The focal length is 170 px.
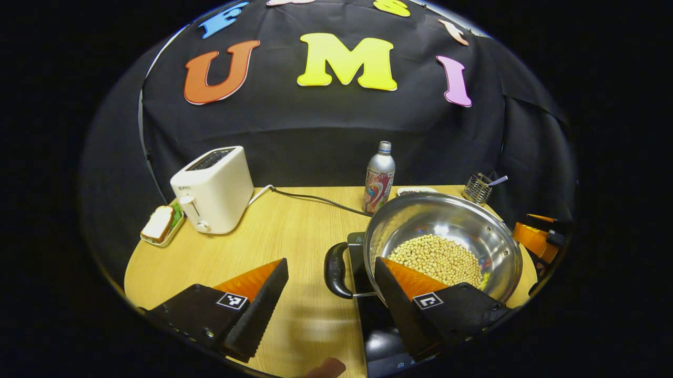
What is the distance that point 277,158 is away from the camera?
0.538 meters

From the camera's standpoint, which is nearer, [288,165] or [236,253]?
[236,253]

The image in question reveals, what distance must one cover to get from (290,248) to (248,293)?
22.3 centimetres

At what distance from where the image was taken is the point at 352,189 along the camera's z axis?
1.574 ft

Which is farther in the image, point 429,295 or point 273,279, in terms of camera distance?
point 273,279

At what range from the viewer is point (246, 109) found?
432mm

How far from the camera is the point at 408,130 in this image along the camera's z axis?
21.25 inches

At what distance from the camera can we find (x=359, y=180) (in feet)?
2.082

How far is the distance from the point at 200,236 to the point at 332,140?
502 millimetres

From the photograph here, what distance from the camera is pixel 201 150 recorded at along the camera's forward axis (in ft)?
1.476

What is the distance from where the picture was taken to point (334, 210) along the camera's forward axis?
401 mm

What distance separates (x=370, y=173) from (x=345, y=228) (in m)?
0.141

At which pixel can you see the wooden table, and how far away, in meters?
[294,236], 0.321 meters

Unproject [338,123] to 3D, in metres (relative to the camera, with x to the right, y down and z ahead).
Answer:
(0.009, -0.258, 0.511)

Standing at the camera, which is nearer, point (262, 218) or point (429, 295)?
point (429, 295)

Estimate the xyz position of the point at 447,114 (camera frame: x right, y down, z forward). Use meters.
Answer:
(0.442, -0.352, 0.489)

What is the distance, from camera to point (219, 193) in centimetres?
27.1

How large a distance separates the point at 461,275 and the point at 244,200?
19.42 inches
